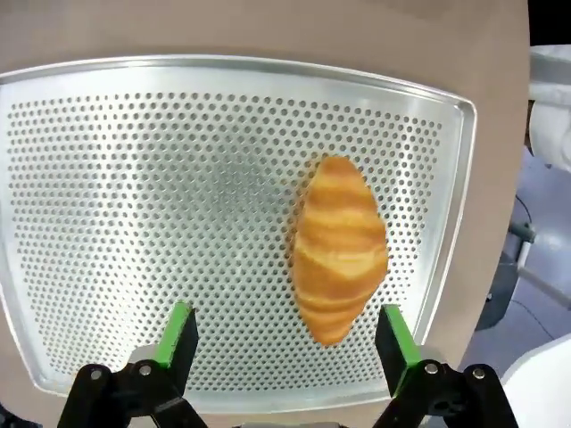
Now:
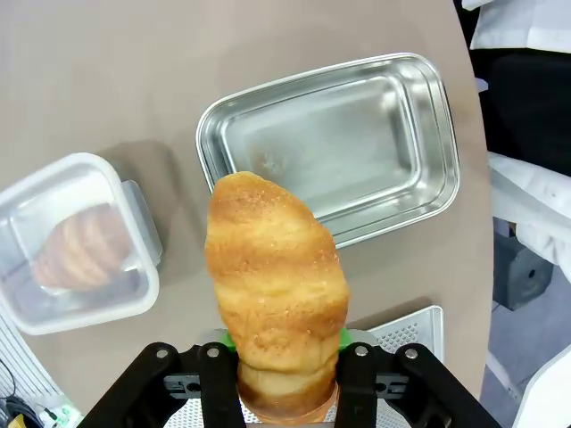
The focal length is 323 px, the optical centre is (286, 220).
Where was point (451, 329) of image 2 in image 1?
[475, 173]
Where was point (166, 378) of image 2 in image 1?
on the gripper
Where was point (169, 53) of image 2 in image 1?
out of view
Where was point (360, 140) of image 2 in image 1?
out of view
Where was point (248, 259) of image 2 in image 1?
moved
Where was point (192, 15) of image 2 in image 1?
out of view
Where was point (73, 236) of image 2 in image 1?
out of view
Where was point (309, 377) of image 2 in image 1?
moved
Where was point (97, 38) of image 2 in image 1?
out of view
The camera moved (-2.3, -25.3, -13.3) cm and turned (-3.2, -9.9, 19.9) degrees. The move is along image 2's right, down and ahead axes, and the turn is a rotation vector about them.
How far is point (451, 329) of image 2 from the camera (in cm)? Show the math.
Match in image 1: (475, 173)
Lens distortion: too large to triangulate
Depth: about 35.1 cm
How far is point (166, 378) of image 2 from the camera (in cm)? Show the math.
Match in image 1: it moves with the camera, so can't triangulate
Depth: about 9.1 cm
